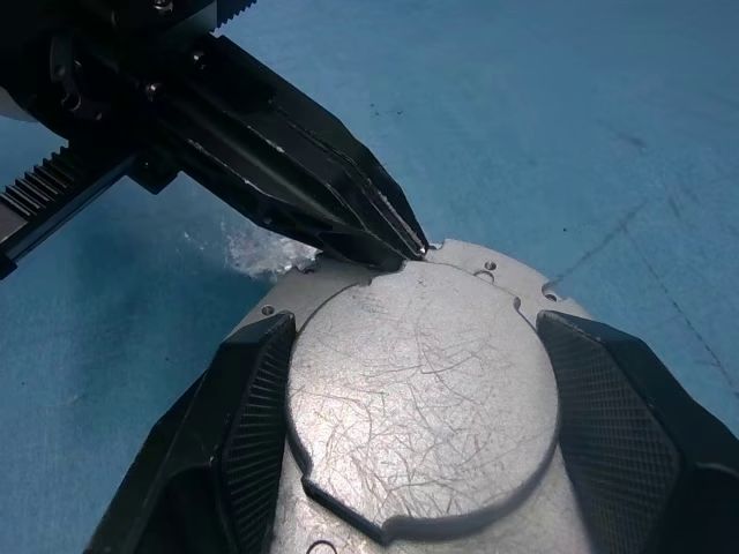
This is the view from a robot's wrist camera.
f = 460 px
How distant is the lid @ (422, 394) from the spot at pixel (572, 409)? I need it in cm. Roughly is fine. 3
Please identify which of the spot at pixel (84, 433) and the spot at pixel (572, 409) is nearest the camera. spot at pixel (572, 409)
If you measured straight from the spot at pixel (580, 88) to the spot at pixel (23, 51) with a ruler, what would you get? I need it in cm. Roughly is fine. 24
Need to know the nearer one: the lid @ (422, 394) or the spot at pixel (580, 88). lid @ (422, 394)
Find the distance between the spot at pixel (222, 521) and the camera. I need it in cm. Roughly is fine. 6
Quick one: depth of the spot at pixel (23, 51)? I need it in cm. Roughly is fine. 9
